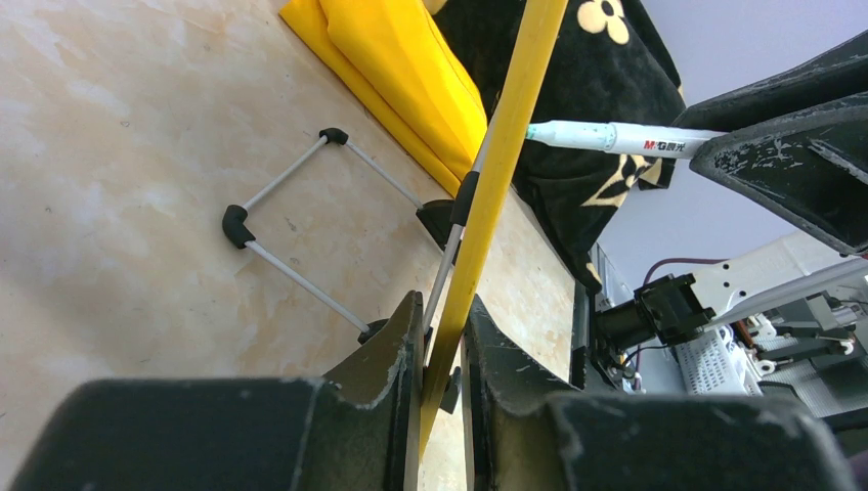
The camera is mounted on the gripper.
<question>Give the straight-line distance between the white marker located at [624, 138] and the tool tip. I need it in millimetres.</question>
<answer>Approximately 80 millimetres.</answer>
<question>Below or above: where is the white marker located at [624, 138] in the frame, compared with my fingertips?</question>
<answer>Above.</answer>
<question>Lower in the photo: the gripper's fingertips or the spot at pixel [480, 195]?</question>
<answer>The gripper's fingertips.</answer>
